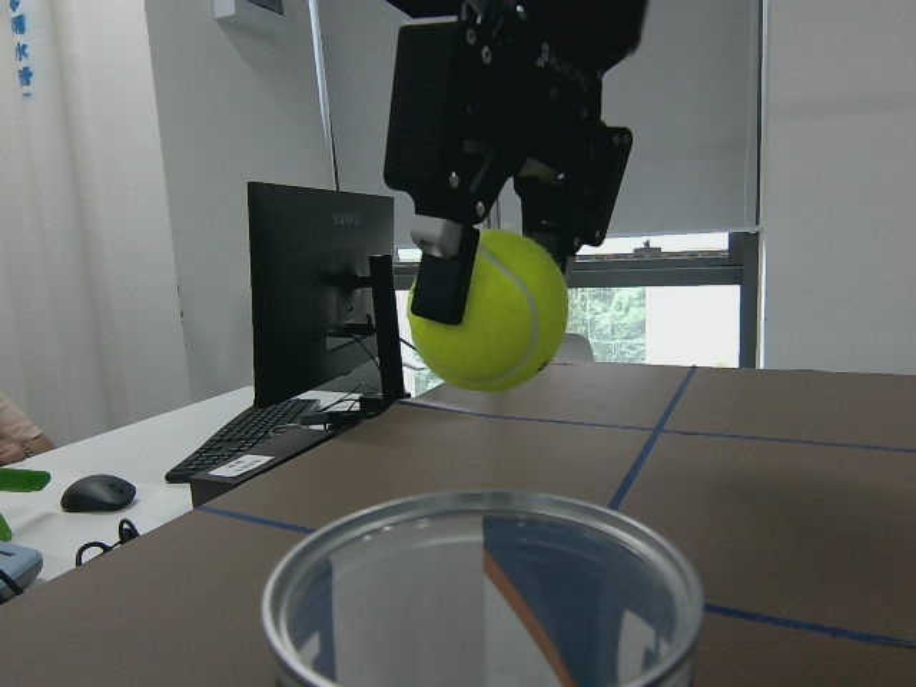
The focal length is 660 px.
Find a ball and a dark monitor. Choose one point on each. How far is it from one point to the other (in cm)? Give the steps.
Ball: pixel (510, 332), depth ≈ 27.3 cm
Dark monitor: pixel (322, 278), depth ≈ 107.5 cm
Difference in the image plane ≈ 26.2 cm
Depth difference = 107.5 − 27.3 = 80.2 cm
Total distance = √(difference in the image plane² + depth difference²) = √(26.2² + 80.2²) = 84.4 cm
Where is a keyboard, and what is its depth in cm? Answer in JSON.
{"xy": [249, 428], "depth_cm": 124.9}
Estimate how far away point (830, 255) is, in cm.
207.3
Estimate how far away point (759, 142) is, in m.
2.142
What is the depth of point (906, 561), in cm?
51.4
